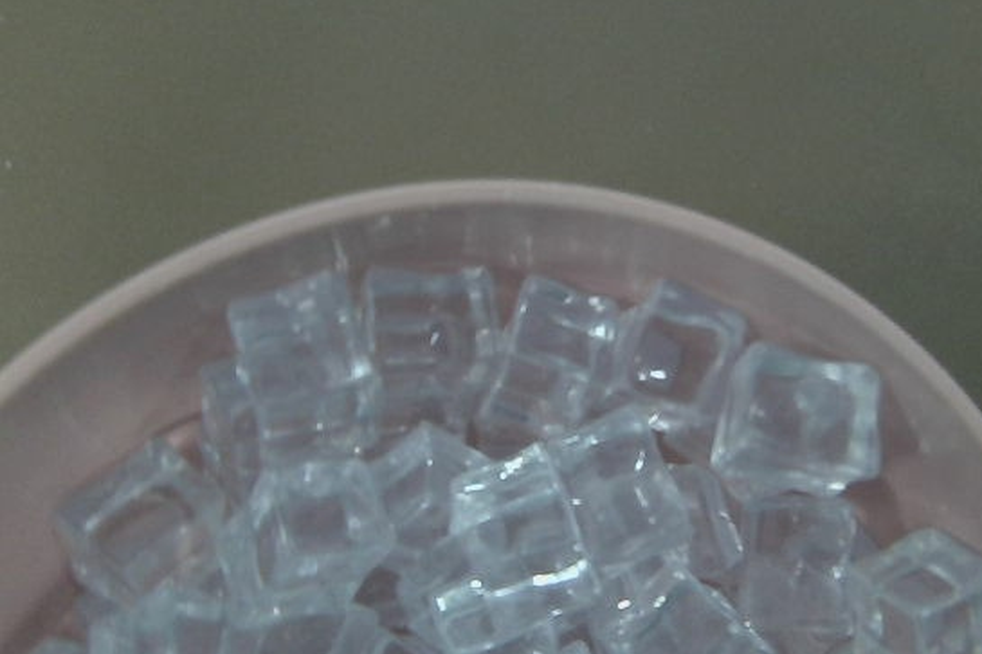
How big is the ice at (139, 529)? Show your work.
Actual span ≈ 2.9 cm
Endpoints: (75, 572), (214, 481)
Span in the image = √((214 − 75)² + (572 − 481)²) = 166 px
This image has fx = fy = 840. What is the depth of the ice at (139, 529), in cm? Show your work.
Distance = focal length × actual span ÷ span in the image = 840 × 2.9 ÷ 166 = 14.7 cm
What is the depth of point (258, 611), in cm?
16.0
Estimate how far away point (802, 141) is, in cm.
23.8
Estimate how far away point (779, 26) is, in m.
0.239
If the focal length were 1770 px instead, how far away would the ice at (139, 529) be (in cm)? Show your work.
Distance = focal length × actual span ÷ span in the image = 1770 × 2.9 ÷ 166 = 30.9 cm
